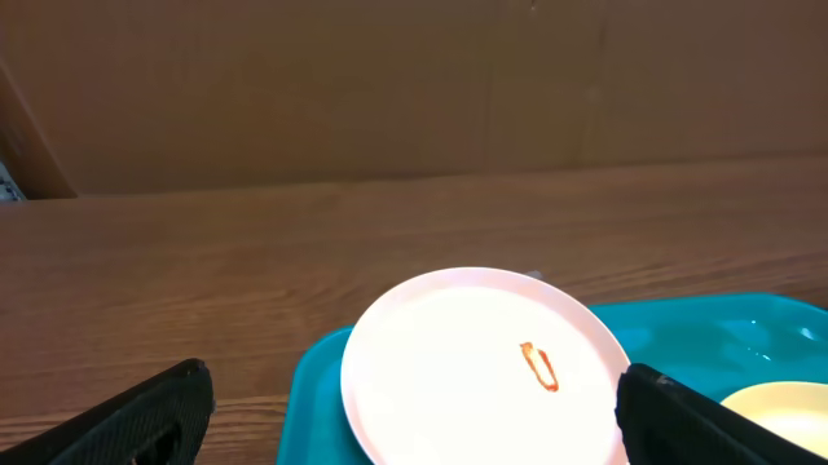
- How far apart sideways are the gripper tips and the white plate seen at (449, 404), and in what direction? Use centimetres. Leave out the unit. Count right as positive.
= +2.2
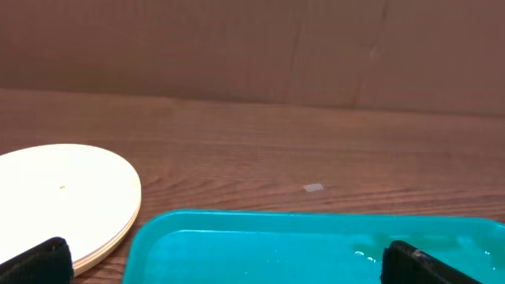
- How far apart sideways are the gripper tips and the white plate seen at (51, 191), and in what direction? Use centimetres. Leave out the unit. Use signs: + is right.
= -18.7
